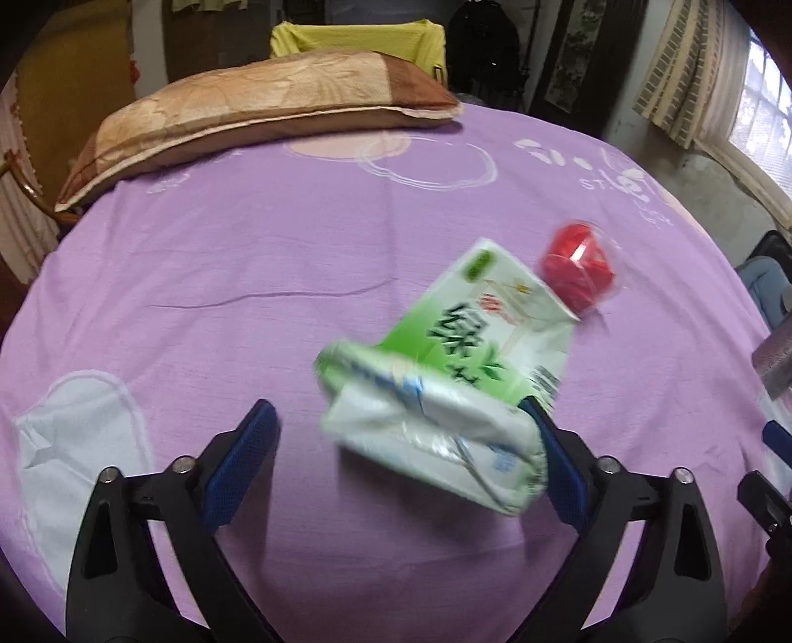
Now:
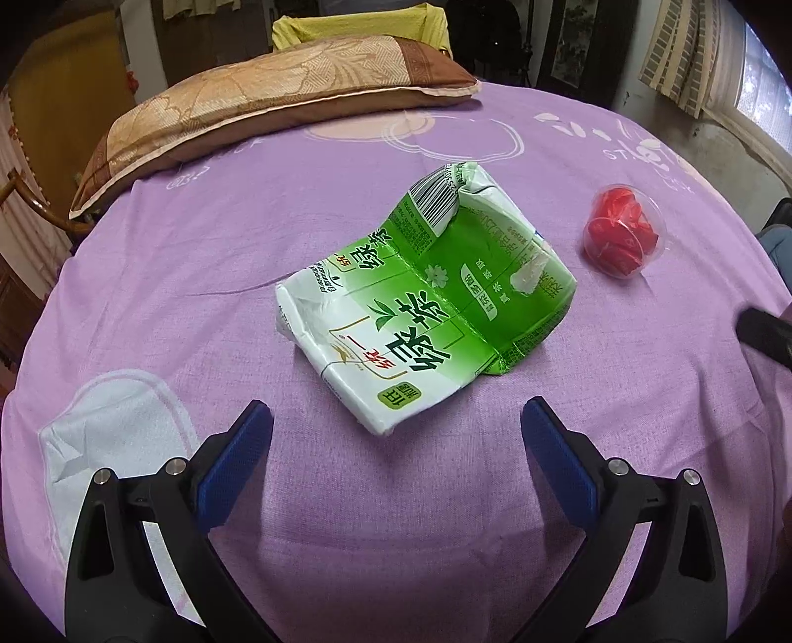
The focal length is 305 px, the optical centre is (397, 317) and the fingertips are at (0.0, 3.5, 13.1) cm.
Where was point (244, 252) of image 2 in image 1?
[207, 268]
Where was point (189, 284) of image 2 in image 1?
[155, 295]
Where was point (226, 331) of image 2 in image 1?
[182, 344]
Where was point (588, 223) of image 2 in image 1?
[542, 259]
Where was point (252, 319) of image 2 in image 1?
[205, 336]
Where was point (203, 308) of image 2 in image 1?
[165, 320]
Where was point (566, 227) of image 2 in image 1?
[522, 261]
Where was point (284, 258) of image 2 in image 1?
[241, 279]
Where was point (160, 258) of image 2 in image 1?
[132, 265]
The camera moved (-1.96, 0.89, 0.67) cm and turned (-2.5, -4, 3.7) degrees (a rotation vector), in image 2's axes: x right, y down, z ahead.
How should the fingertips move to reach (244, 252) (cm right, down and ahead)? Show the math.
In image 1: (207, 268)
Lens distortion: too large to triangulate
Depth ≈ 17.0 cm
Right of the camera ≈ -9.5 cm
Down from the camera ≈ -4.1 cm
Offset = (right, down, depth) − fingertips = (-9.5, -4.1, 17.0) − (0.0, 3.5, 13.1) = (-9.5, -7.6, 3.9) cm
Is that point where the fingertips would close? no
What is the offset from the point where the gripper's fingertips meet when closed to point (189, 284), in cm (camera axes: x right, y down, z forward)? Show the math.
In image 1: (155, 295)
Lens distortion: too large to triangulate
Depth ≈ 15.6 cm
Right of the camera ≈ -12.8 cm
Down from the camera ≈ -2.1 cm
Offset = (right, down, depth) − fingertips = (-12.8, -2.1, 15.6) − (0.0, 3.5, 13.1) = (-12.8, -5.6, 2.5) cm
Is that point where the fingertips would close? no
